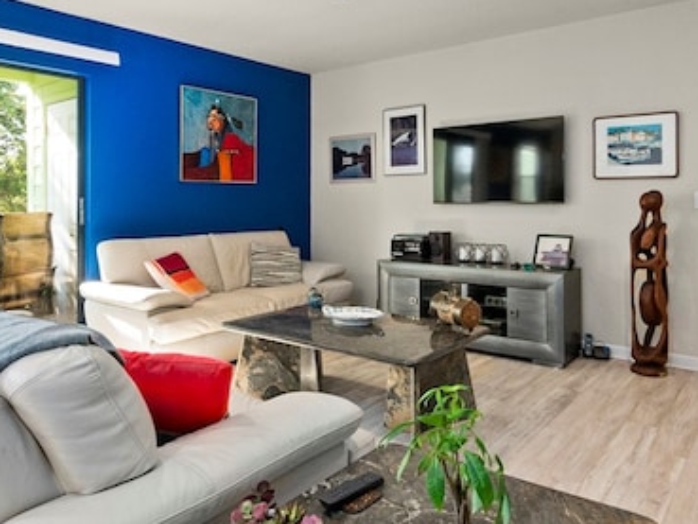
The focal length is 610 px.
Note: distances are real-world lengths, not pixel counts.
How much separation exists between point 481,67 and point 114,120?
2.75 meters

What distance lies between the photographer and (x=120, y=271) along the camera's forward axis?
168 inches

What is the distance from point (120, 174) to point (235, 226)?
110 centimetres

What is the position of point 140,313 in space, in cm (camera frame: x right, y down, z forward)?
(-127, 33, 384)

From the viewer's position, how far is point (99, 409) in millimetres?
1174

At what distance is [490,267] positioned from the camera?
4.39m

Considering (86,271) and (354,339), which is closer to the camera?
(354,339)

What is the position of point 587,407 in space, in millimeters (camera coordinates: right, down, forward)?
(1290, 789, 3177)

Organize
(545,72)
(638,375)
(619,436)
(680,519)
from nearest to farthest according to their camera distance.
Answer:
(680,519)
(619,436)
(638,375)
(545,72)

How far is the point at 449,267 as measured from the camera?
457 centimetres

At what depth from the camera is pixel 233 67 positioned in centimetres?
537

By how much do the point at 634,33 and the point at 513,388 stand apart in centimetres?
248

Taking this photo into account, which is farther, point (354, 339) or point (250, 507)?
point (354, 339)

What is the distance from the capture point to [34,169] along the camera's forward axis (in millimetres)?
4480

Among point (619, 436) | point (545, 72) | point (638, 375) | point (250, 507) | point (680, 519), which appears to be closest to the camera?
point (250, 507)

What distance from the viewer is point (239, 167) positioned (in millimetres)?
5447

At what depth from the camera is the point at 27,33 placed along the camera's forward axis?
4065 millimetres

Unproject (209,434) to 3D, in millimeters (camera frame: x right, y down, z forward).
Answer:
(-329, 411, 1446)

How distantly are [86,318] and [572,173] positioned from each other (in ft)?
11.8

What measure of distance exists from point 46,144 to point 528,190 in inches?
136

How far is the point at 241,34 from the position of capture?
4730 millimetres

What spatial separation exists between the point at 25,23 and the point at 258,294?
220cm

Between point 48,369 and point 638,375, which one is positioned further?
point 638,375
